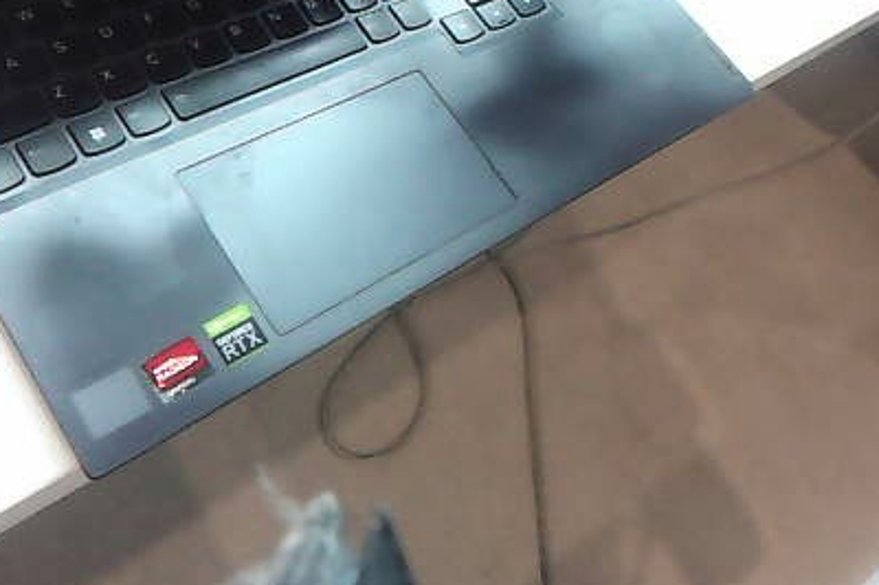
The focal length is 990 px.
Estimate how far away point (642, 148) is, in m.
0.462
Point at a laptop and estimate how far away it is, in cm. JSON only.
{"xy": [229, 20], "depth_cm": 42.5}
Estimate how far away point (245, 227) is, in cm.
37.6
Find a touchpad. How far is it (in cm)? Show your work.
Location: (335, 199)
Edges: (308, 119), (392, 268)
Size in pixels = √((392 - 308)² + (268 - 119)²) = 171 px
Actual size ≈ 7.2 cm
Depth = focal length × actual size / size in pixels = 990 × 7.2 / 171 = 41.7 cm
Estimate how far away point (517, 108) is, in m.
0.451
